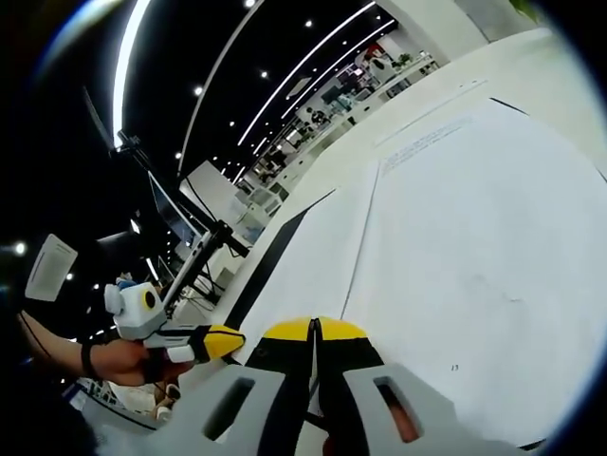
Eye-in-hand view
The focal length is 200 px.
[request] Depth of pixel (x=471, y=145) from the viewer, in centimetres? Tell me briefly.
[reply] From the lens, pixel (x=471, y=145) is about 12.0 cm away.
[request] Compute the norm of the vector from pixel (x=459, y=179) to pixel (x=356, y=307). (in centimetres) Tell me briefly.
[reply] The distance separating pixel (x=459, y=179) and pixel (x=356, y=307) is roughly 11.8 cm.
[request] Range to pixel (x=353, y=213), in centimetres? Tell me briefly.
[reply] Pixel (x=353, y=213) has a depth from the camera of 22.0 cm.
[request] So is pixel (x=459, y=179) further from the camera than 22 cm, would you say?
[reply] nope
